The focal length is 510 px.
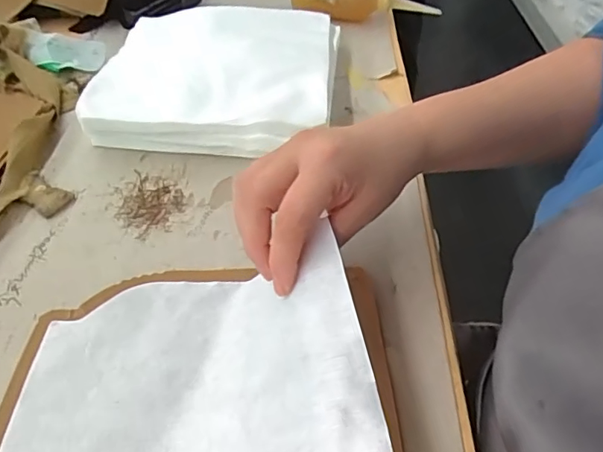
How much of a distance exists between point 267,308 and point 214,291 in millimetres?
52

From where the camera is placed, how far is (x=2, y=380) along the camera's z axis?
0.969ft

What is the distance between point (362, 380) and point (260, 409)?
0.060 metres

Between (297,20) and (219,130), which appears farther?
(297,20)

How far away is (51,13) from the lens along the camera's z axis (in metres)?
0.602

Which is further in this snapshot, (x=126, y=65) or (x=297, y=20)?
(x=297, y=20)

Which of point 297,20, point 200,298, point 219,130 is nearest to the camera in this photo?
point 200,298

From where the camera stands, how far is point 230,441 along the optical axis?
0.268m

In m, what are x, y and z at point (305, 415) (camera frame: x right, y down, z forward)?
(0.002, 0.092, 0.249)

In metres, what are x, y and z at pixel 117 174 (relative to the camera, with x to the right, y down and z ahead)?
(-0.155, -0.043, 0.424)

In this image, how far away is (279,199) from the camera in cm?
29.5

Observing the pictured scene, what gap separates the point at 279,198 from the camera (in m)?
0.295

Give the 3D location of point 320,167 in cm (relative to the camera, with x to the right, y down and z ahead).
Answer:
(1.0, -3.3, 29.1)

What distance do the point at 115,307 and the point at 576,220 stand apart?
0.271 meters

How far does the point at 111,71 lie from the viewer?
47.1 centimetres

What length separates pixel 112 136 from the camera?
0.439 meters

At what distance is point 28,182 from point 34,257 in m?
0.074

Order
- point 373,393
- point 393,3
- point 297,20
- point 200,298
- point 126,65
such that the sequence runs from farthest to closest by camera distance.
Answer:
point 393,3
point 297,20
point 126,65
point 200,298
point 373,393

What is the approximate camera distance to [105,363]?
12.03 inches

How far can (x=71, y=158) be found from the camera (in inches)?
17.38

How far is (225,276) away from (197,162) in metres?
0.133

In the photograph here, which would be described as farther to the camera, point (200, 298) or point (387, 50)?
point (387, 50)

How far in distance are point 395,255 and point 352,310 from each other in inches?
4.63
